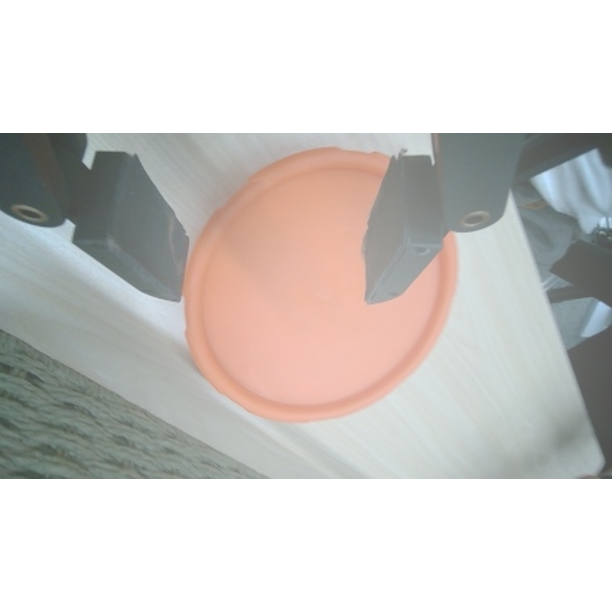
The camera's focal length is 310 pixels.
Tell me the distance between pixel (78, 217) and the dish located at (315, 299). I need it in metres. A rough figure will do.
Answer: 0.12 m
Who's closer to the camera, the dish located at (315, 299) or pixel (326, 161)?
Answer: Pixel (326, 161)
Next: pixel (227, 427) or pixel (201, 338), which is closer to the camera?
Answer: Pixel (201, 338)
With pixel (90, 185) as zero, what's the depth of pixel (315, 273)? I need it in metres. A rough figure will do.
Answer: 0.10 m
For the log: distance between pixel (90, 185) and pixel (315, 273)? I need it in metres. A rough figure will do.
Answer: 0.11 m
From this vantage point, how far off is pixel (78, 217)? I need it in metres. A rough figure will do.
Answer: 0.07 m
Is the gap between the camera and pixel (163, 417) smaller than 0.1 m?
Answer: No
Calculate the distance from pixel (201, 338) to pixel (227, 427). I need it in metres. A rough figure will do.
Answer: 0.08 m
